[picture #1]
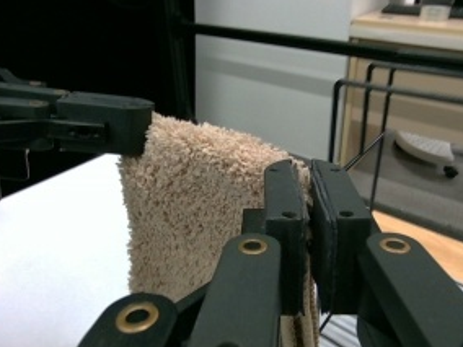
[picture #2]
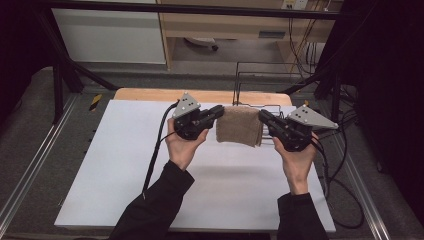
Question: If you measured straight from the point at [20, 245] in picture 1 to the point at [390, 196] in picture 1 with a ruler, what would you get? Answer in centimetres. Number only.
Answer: 145.9

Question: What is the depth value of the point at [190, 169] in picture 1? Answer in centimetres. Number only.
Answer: 16.3

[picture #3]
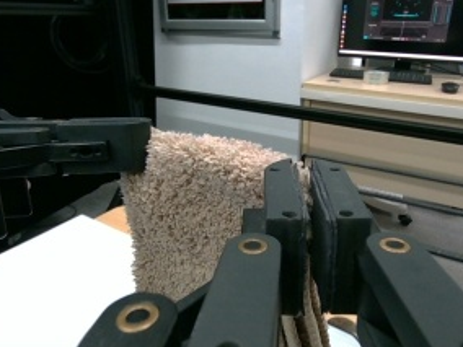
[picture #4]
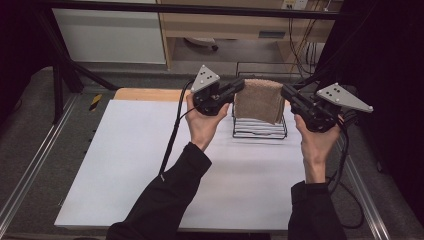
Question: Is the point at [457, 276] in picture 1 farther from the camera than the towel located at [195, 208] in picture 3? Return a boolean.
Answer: True

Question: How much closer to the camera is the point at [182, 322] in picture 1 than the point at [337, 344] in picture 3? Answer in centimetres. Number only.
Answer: 37.2

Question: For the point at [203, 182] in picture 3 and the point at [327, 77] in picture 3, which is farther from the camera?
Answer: point at [327, 77] in picture 3

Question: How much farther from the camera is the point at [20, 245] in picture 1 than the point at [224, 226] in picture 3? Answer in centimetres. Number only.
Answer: 32.9

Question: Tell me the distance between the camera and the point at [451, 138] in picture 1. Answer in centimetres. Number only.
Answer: 128.1

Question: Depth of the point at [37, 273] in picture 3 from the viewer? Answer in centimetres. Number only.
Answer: 60.0

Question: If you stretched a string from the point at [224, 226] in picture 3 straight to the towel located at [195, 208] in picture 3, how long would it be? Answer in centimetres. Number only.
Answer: 1.7

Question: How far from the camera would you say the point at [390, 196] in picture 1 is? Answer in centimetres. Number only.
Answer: 155.7

